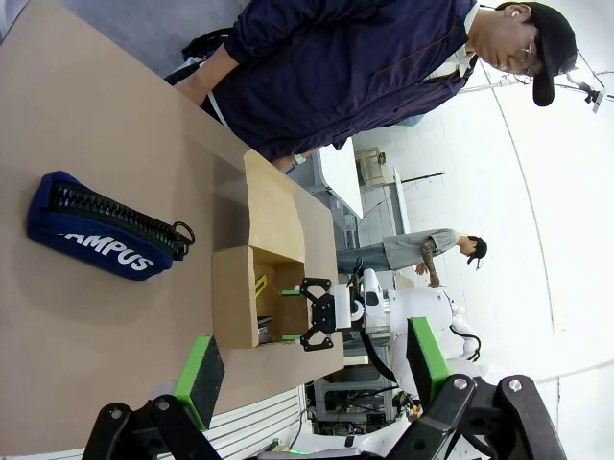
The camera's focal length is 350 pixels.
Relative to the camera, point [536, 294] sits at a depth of 331 cm.
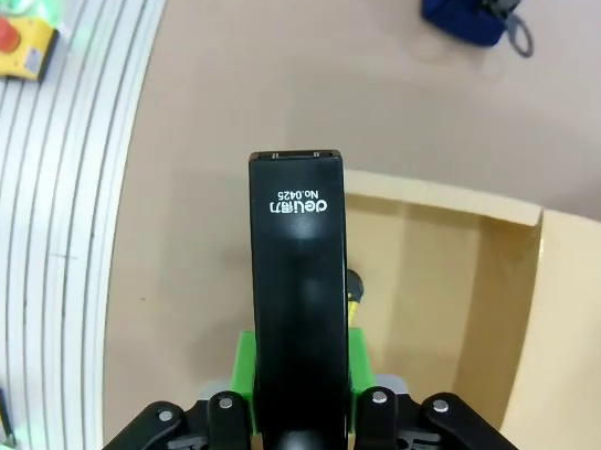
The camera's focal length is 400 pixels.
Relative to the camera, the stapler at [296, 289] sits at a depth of 11 cm.
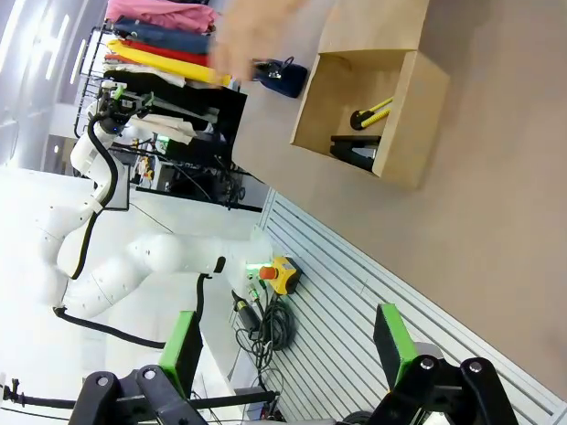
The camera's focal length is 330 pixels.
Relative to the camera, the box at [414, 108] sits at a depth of 40 cm.
